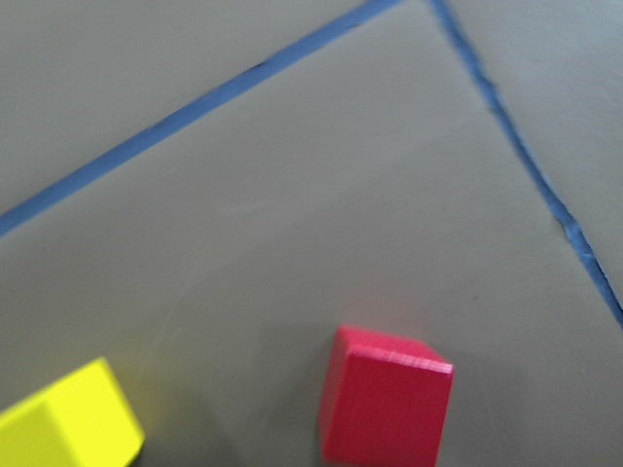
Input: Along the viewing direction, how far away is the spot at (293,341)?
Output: 0.241 m
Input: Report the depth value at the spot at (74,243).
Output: 0.240 m
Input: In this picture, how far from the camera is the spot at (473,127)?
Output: 0.249 m
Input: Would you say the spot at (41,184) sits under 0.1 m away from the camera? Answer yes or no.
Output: No
